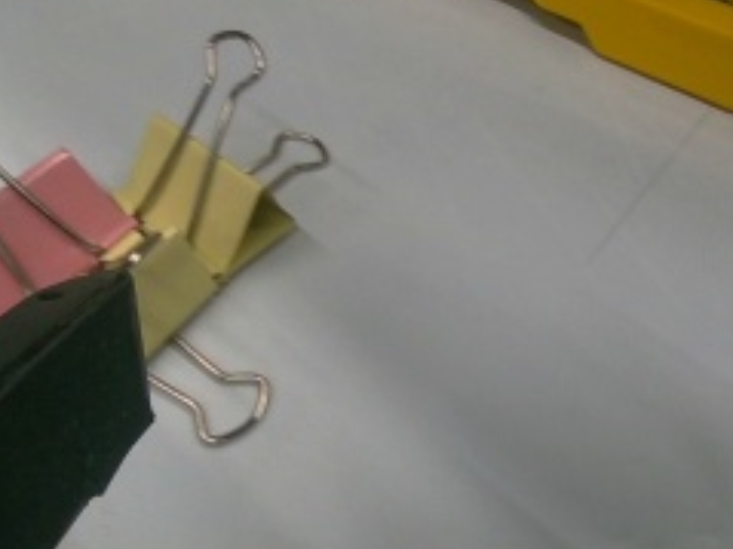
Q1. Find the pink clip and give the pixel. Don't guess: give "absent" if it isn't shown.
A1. (19, 253)

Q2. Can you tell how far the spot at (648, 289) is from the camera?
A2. Roughly 16cm.

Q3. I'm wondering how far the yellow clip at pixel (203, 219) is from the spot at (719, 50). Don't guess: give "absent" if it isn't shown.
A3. Close to 15cm.

